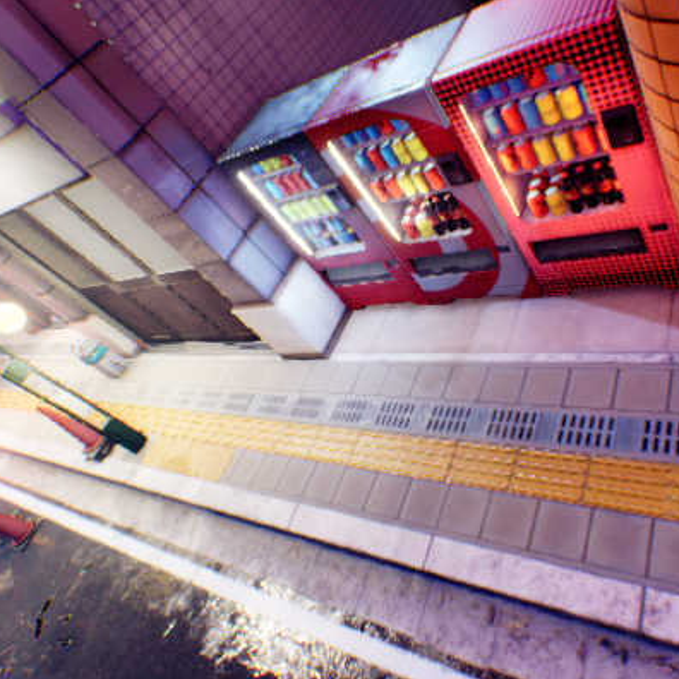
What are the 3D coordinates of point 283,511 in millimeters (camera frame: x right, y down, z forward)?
(-431, 1437, 4810)

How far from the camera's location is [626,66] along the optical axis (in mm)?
2624

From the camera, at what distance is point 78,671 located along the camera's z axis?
5.50 meters

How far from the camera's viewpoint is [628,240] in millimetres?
3570

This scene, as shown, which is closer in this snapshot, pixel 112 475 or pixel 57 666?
pixel 57 666

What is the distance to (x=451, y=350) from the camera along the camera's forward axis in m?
4.75

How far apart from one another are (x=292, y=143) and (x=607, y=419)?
3043 mm

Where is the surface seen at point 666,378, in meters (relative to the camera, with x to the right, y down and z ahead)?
(2.16, 0.25, 3.38)

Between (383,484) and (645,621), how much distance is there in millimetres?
2044

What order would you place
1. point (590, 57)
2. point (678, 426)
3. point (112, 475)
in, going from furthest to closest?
1. point (112, 475)
2. point (678, 426)
3. point (590, 57)

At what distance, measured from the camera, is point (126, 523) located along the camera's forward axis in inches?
255

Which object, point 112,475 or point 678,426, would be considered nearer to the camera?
point 678,426

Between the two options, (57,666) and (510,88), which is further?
(57,666)

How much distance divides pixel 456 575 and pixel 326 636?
46.8 inches

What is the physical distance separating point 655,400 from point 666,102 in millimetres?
1887

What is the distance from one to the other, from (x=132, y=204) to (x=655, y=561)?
465 cm

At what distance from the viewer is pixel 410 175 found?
13.6 feet

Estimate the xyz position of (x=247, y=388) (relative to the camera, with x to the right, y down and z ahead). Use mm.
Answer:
(-971, 524, 6328)

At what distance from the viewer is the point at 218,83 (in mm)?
5093

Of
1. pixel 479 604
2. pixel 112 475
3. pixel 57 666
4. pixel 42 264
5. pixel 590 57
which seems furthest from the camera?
pixel 42 264

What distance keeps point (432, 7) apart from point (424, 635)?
781cm

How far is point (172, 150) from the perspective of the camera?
466cm

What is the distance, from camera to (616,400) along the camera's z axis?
3512 mm
